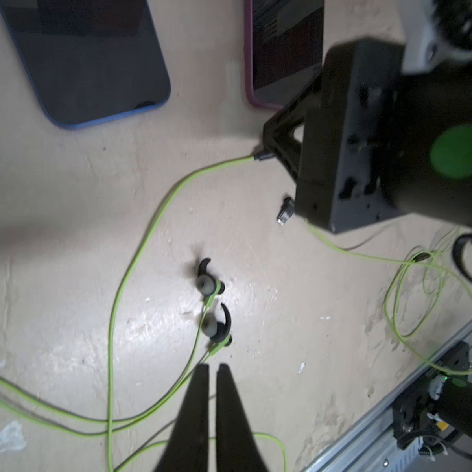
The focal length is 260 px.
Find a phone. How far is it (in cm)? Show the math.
Location: (87, 46)
Opposite edges: (24, 68), (155, 32)
Size in the image = sqrt((155 - 24)^2 + (68 - 32)^2) = 136 px
Actual size ≈ 6.9 cm
Distance from the camera = focal length * actual size / size in the image = 260 * 6.9 / 136 = 13.2 cm
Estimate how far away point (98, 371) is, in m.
0.161
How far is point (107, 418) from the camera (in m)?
0.166
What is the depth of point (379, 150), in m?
0.103
